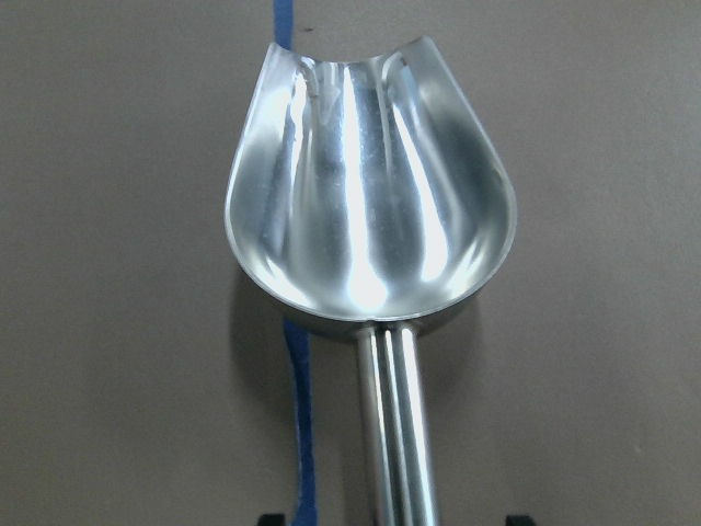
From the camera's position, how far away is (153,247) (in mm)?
212

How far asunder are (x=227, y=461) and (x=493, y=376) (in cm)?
10.4

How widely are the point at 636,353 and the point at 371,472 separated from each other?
0.410 feet

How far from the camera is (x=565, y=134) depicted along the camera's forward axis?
0.234m

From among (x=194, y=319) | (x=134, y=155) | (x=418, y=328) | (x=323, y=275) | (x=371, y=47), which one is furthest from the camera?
(x=371, y=47)

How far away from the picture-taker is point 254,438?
186mm

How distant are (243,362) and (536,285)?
12.2 centimetres

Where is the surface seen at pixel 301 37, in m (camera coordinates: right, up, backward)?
(-0.025, 0.111, -0.251)

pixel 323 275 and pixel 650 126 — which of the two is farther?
pixel 650 126

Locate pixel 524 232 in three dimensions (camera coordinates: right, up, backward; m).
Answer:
(0.073, 0.012, -0.216)

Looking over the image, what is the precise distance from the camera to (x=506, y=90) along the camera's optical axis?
242 millimetres

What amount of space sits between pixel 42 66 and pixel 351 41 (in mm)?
149

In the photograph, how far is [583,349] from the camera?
0.200 m

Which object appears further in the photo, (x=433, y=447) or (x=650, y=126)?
(x=650, y=126)

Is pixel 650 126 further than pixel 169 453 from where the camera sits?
Yes

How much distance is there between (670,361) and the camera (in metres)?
0.199

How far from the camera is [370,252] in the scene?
0.602ft

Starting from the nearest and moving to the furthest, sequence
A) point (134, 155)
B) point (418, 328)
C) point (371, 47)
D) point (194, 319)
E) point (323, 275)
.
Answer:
point (418, 328)
point (323, 275)
point (194, 319)
point (134, 155)
point (371, 47)

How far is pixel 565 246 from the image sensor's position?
0.704ft

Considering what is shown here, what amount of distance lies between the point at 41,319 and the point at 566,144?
0.776ft

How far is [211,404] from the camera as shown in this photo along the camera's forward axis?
0.190 metres

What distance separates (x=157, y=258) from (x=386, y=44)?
15.0cm

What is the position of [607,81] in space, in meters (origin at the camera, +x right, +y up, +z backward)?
(0.124, 0.087, -0.245)
